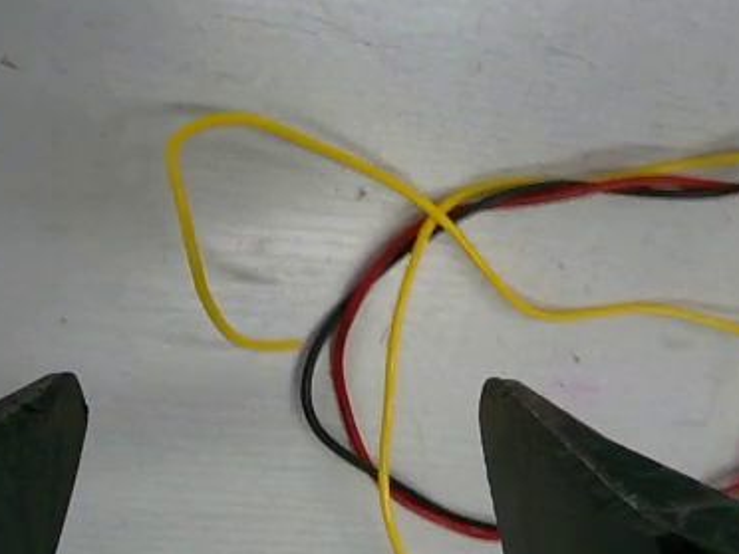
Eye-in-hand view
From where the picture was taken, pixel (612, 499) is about 88 mm away.
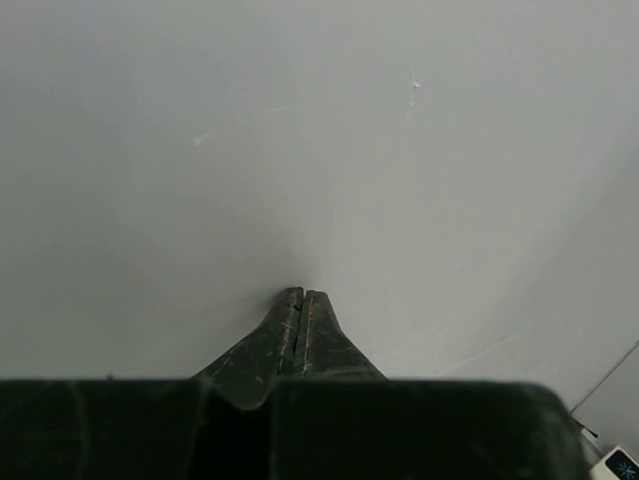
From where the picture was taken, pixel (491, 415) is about 32 mm away.
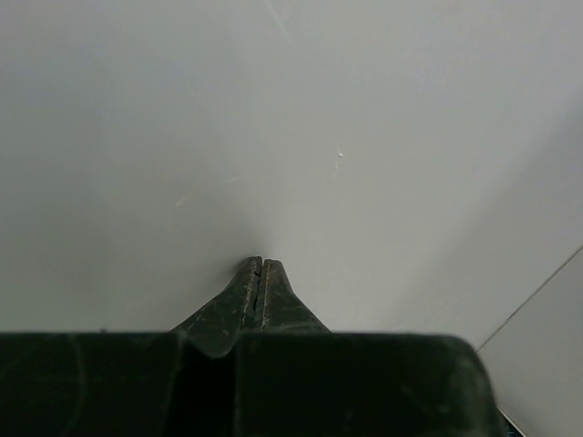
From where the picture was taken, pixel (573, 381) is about 509 mm away.
